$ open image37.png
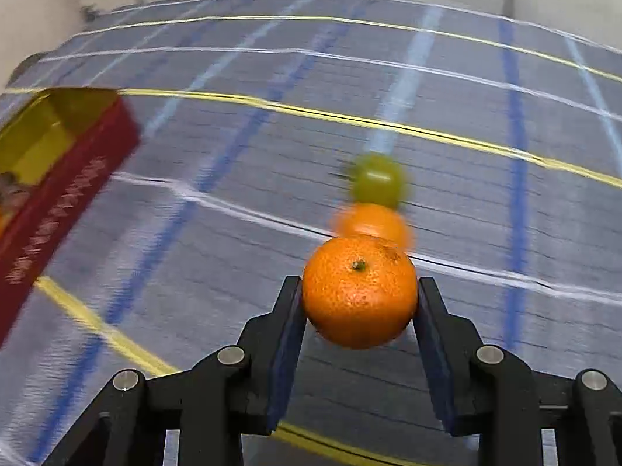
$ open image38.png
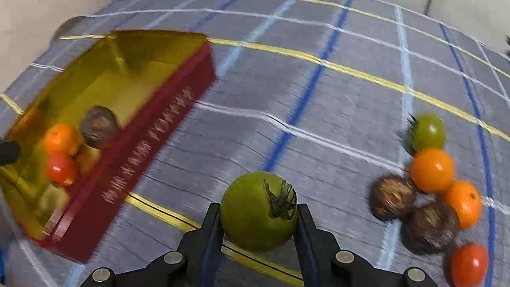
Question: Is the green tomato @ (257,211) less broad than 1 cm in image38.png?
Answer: No

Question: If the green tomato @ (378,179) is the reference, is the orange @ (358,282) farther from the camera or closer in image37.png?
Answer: closer

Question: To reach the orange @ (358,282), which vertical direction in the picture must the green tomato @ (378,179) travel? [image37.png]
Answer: down

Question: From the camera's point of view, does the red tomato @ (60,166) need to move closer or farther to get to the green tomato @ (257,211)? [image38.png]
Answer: closer

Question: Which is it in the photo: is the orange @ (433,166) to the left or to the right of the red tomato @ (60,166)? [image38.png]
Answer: right

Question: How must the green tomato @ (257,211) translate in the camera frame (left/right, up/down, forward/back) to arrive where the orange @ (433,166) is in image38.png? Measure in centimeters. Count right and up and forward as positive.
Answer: (+12.8, +1.3, +4.7)

